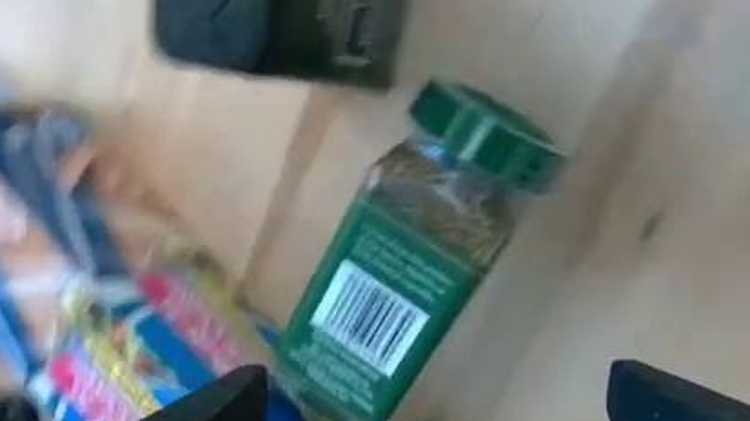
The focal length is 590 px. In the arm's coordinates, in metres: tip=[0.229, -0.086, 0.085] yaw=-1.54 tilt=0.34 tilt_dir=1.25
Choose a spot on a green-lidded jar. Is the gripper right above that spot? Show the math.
Green-lidded jar: at (431, 220)
Going straight down, the gripper lands at: (497, 282)
Offset right in the picture ≈ -0.012 m
Offset up in the picture ≈ 0.025 m
Picture right, in the arm's axes = (cos(yaw), sin(yaw)) = (cos(-1.54), sin(-1.54)) = (0.031, -1.000)
Picture up, in the arm's axes = (-sin(yaw), cos(yaw)) = (1.000, 0.031)
Move = offset right * picture right + offset up * picture up = -0.012 * (0.031, -1.000) + 0.025 * (1.000, 0.031) = (0.025, 0.013) m
Goal = tip + move = (0.229, -0.086) + (0.025, 0.013) = (0.254, -0.073) m
Distance to move = sqrt(0.025^2 + 0.013^2) = 0.028 m
Lined up (within 0.02 m)? 0.028 >= 0.02, so no
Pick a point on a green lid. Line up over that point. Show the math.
Green lid: at (487, 135)
Going straight down, the gripper lands at: (497, 282)
Offset right in the picture ≈ 0.001 m
Offset up in the picture ≈ 0.047 m
Picture right, in the arm's axes = (cos(yaw), sin(yaw)) = (cos(-1.54), sin(-1.54)) = (0.031, -1.000)
Picture up, in the arm's axes = (-sin(yaw), cos(yaw)) = (1.000, 0.031)
Move = offset right * picture right + offset up * picture up = 0.001 * (0.031, -1.000) + 0.047 * (1.000, 0.031) = (0.047, 0.000) m
Goal = tip + move = (0.229, -0.086) + (0.047, 0.000) = (0.276, -0.086) m
Distance to move = sqrt(0.047^2 + 0.000^2) = 0.047 m
Already lined up (within 0.02 m)? 0.047 >= 0.02, so no
